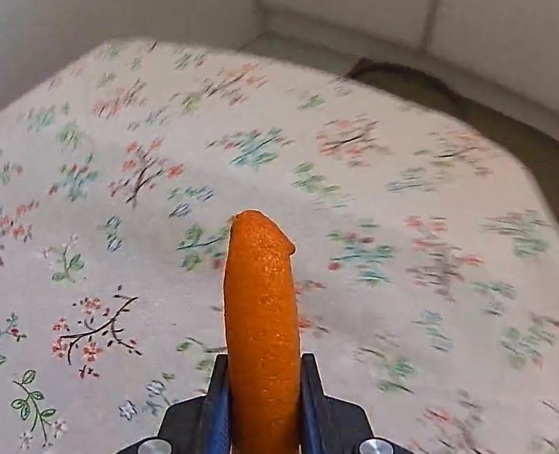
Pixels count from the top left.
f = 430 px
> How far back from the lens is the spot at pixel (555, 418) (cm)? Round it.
19 cm
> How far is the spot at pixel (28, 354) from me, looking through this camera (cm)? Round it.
20 cm
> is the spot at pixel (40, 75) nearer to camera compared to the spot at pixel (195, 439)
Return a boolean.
false
